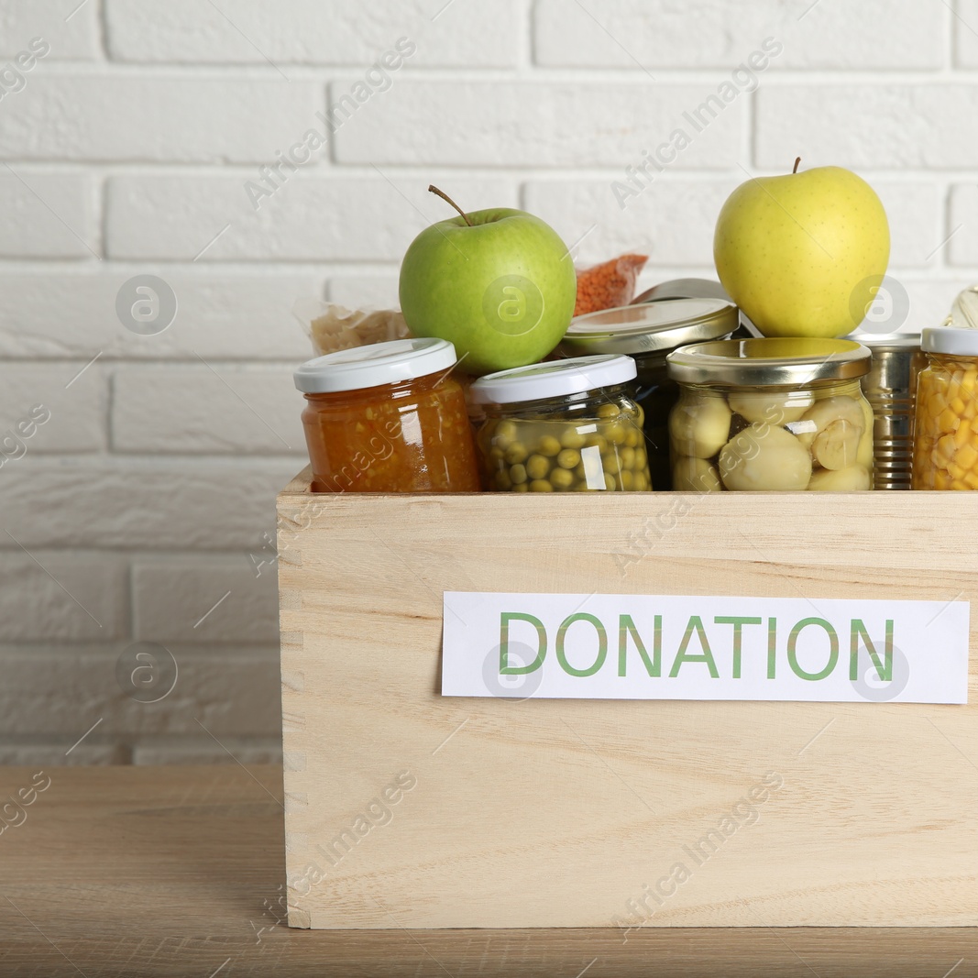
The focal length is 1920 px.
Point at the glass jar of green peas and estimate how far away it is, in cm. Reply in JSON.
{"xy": [562, 427], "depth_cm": 80.2}
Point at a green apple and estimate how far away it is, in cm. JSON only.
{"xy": [490, 288], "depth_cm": 82.3}
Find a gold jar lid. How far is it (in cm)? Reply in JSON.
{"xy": [769, 361], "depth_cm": 79.7}
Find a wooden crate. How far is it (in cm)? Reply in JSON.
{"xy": [696, 765], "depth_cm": 79.7}
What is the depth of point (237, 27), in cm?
112.6
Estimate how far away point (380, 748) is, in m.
0.80
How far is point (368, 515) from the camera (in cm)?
78.5
